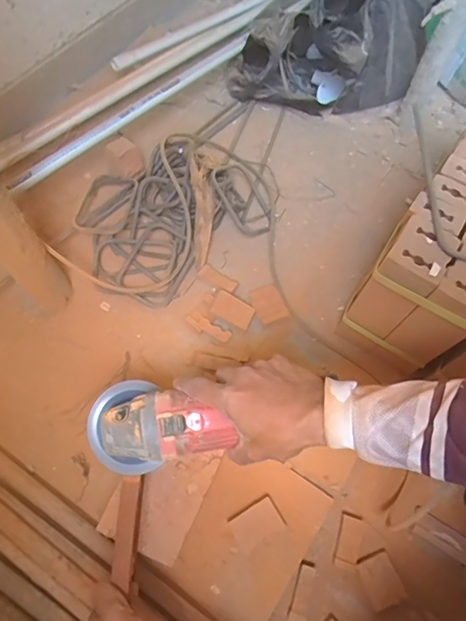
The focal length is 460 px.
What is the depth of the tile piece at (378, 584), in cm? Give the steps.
Endpoints: (370, 554), (393, 605)
True span ≈ 7.0 cm
Span in pixels = sqrt((393 - 370)^2 + (605 - 554)^2) = 56 px
Distance = focal length * true span / span in pixels = 460 * 7.0 / 56 = 57.5 cm
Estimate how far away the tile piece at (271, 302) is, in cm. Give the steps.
Endpoints: (260, 287), (276, 321)
True span ≈ 6.0 cm
Span in pixels = sqrt((276 - 260)^2 + (321 - 287)^2) = 38 px
Distance = focal length * true span / span in pixels = 460 * 6.0 / 38 = 72.6 cm
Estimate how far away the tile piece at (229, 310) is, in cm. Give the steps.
Endpoints: (213, 300), (251, 320)
True span ≈ 6.6 cm
Span in pixels = sqrt((251 - 213)^2 + (320 - 300)^2) = 43 px
Distance = focal length * true span / span in pixels = 460 * 6.6 / 43 = 70.6 cm
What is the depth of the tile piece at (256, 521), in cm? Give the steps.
Endpoints: (234, 542), (280, 513)
True span ≈ 6.9 cm
Span in pixels = sqrt((280 - 234)^2 + (542 - 513)^2) = 54 px
Distance = focal length * true span / span in pixels = 460 * 6.9 / 54 = 58.8 cm
